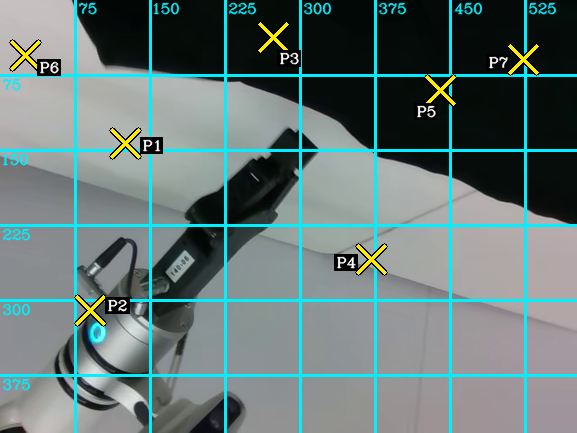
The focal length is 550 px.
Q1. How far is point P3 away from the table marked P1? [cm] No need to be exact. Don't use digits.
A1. thirty centimetres

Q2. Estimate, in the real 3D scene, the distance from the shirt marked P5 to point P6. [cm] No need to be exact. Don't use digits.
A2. thirty-five centimetres

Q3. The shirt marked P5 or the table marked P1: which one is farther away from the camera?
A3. the table

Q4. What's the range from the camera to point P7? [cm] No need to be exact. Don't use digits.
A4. thirty-six centimetres

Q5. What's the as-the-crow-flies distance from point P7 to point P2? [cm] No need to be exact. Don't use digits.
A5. sixty-three centimetres

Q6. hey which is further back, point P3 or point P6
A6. point P6

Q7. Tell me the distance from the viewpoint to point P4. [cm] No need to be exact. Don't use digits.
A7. eighty-five centimetres

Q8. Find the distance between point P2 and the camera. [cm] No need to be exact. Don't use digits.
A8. seventy-five centimetres

